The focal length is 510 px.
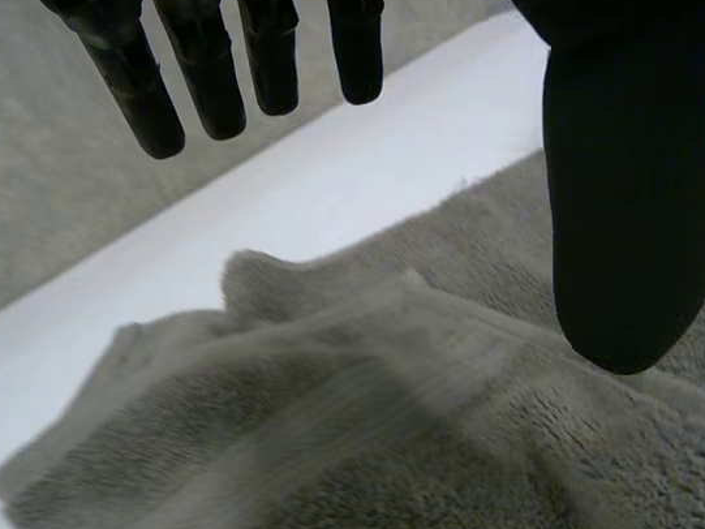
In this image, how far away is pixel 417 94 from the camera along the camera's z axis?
2.255 ft

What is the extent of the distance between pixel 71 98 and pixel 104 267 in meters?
0.199

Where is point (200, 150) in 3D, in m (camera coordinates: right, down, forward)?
(-0.203, -0.152, 0.683)

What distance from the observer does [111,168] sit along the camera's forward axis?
2.059 ft

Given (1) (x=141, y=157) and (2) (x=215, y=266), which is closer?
(2) (x=215, y=266)

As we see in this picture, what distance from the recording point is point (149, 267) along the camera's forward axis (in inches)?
21.52

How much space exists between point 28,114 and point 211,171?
216 millimetres

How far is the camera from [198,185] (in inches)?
27.22

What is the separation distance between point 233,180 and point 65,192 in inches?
7.73

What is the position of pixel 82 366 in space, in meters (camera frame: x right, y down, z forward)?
(-0.222, 0.084, 0.425)

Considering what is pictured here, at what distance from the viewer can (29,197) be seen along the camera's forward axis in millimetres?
587

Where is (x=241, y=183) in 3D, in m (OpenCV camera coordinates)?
(-0.141, -0.104, 0.654)

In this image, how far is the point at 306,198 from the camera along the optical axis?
1.777ft

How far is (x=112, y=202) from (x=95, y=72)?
15.3 cm

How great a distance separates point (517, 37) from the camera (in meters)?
0.722

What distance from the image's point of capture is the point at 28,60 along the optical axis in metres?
0.557

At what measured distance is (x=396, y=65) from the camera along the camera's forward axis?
32.64 inches

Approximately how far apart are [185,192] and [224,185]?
0.190 ft

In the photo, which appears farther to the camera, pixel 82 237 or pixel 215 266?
pixel 82 237

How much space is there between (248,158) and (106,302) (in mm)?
297

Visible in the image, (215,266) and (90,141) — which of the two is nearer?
(215,266)
